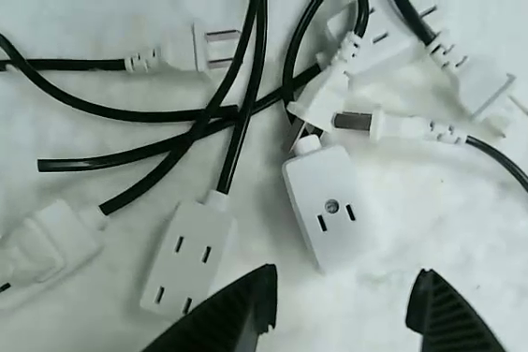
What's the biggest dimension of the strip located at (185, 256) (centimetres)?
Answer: about 5.5 centimetres
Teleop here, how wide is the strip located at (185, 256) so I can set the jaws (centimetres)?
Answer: about 2.6 centimetres
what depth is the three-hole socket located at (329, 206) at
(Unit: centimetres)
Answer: about 16.9 centimetres
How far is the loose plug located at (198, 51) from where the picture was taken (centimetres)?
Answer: about 19.4 centimetres
